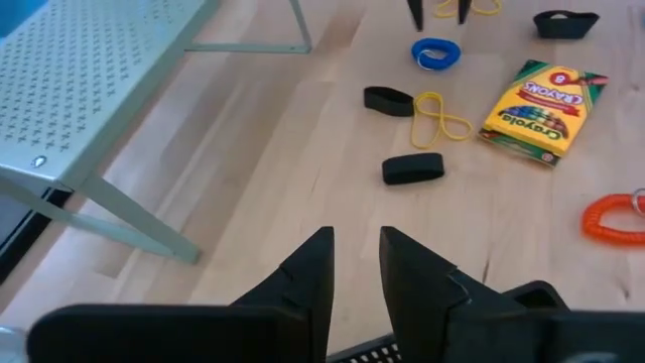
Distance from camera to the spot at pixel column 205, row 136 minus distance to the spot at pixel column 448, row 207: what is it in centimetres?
12.4 cm.
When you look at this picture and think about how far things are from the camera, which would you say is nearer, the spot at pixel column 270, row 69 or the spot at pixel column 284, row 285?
The spot at pixel column 284, row 285.
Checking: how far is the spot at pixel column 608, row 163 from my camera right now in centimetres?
27.1 cm.
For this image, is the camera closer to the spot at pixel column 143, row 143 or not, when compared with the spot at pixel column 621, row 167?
No.
